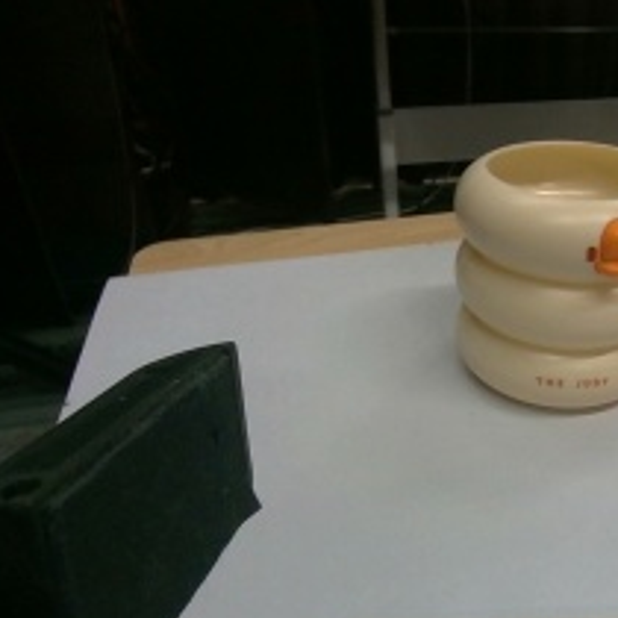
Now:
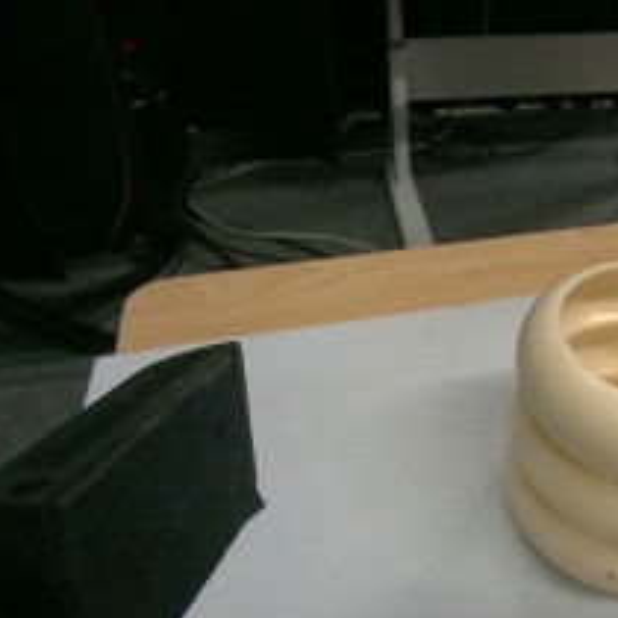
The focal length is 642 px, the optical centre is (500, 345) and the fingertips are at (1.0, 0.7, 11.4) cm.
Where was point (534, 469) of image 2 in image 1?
[472, 297]
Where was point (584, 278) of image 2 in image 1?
[508, 150]
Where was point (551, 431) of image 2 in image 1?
[481, 244]
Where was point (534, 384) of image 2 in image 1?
[466, 210]
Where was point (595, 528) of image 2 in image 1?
[522, 329]
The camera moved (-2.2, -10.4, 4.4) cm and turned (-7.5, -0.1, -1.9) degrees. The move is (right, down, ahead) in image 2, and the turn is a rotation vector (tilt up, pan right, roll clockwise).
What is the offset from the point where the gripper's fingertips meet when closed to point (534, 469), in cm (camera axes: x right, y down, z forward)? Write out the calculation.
Same point in image 1: (472, 297)
Lens distortion: small
Corrected for the turn = (472, 297) rotated by (7.5, 0.1, 1.9) degrees = (476, 210)
Parallax in y = 210 - 469 = -259 px
Pixels from centre = 210 - 345 = -135 px
Depth = (focal length × move down - pixels from centre × move ahead) / parallax = (642 × (-10.4) - (-135) × 4.4) / (-259) = (-6676.8 - (-594)) / (-259) = -6082.8 / (-259) = 23.5 cm
Right of the camera = (x - centre x) × depth / focal length = (534 - 500) × 23.5 / 642 = 1.2 cm
Down from the camera = (y - centre y) × depth / focal length = (469 - 345) × 23.5 / 642 = 4.5 cm
From the fingertips = (right, down, depth) - fingertips = (1.2, 4.5, 23.5) - (1.0, 0.7, 11.4) = (0.2, 3.8, 12.1) cm
Is that point where the fingertips would close? no
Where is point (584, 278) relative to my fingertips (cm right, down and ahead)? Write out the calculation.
Same point in image 1: (508, 150)
Lens distortion: small
Corrected for the turn = (508, 150) rotated by (7.5, 0.1, 1.9) degrees = (518, 54)
Parallax in y = 54 - 278 = -224 px
Pixels from centre = 54 - 345 = -291 px
Depth = (focal length × move down - pixels from centre × move ahead) / parallax = (642 × (-10.4) - (-291) × 4.4) / (-224) = (-6676.8 - (-1280.4)) / (-224) = -5396.4 / (-224) = 24.1 cm
Right of the camera = (x - centre x) × depth / focal length = (584 - 500) × 24.1 / 642 = 3.2 cm
Down from the camera = (y - centre y) × depth / focal length = (278 - 345) × 24.1 / 642 = -2.5 cm
From the fingertips = (right, down, depth) - fingertips = (3.2, -2.5, 24.1) - (1.0, 0.7, 11.4) = (2.2, -3.2, 12.7) cm
Is that point where the fingertips would close? no
